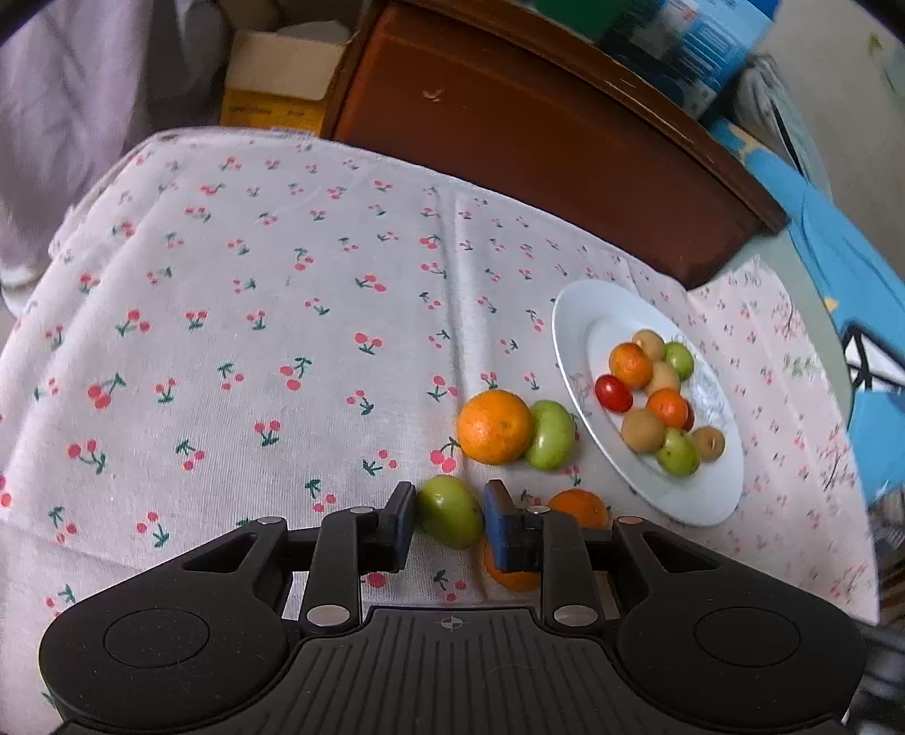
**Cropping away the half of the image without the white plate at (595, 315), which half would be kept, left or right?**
Right

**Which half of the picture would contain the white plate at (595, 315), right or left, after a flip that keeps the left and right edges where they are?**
Right

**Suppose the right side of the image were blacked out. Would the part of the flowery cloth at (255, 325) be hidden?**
No

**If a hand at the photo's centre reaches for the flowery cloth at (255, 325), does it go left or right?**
Left

